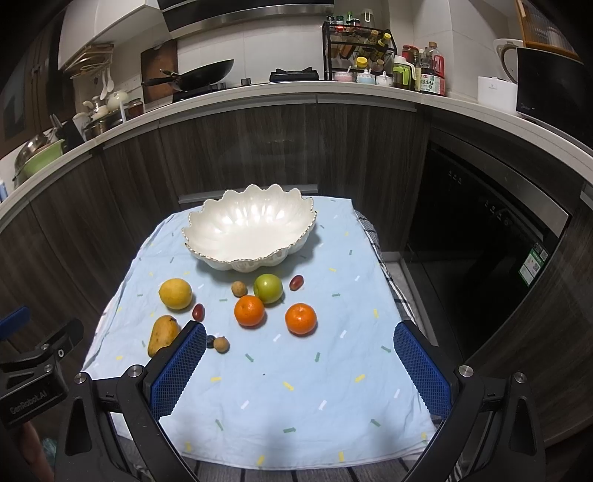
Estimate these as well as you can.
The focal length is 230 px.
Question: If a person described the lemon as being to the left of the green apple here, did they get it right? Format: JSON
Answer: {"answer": "yes"}

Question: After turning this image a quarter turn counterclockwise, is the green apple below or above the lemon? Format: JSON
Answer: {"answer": "above"}

